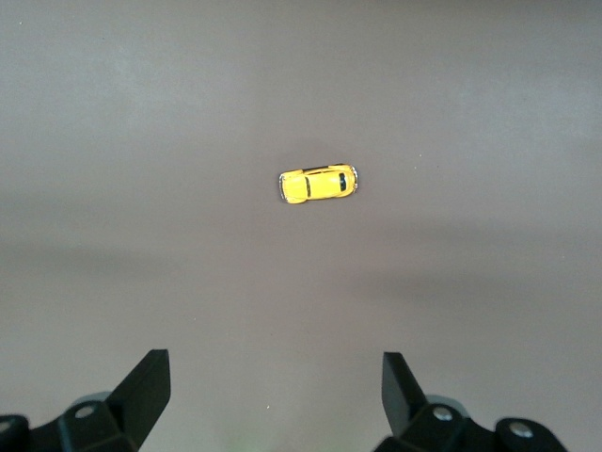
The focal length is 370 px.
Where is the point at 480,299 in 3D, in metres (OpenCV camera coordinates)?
(0.286, 0.117, 0.586)

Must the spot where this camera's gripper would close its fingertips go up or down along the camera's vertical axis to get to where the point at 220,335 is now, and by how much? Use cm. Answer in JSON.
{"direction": "down", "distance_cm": 12.2}

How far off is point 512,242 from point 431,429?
55.0 cm

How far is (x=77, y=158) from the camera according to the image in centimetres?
54.4

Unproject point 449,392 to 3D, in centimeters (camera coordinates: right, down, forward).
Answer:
(25.3, 28.6, 62.7)

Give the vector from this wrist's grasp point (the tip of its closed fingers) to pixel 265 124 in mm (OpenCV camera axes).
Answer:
(-44, -209, 367)

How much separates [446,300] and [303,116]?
0.368 metres

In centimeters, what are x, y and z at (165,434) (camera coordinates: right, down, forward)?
(-25.2, 37.8, 65.8)

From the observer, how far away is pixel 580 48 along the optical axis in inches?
19.64

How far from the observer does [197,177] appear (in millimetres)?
549

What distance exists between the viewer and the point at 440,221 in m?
0.559

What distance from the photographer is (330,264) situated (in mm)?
578

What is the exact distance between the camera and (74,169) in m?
0.548

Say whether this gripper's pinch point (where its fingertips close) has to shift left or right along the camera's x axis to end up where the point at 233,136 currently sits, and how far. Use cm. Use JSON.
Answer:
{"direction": "left", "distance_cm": 9.1}

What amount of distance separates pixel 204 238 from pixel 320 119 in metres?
0.254

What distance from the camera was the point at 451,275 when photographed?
22.77 inches

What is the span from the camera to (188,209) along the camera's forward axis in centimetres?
56.1

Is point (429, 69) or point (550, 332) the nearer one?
point (429, 69)

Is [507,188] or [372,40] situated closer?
[372,40]

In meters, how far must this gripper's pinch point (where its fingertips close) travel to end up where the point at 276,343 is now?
0.468

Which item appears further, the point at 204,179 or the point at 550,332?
the point at 550,332

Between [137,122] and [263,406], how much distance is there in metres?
0.512

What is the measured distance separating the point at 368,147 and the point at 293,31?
0.191m

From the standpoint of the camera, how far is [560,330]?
59.6 cm

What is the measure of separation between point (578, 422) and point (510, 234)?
374 millimetres
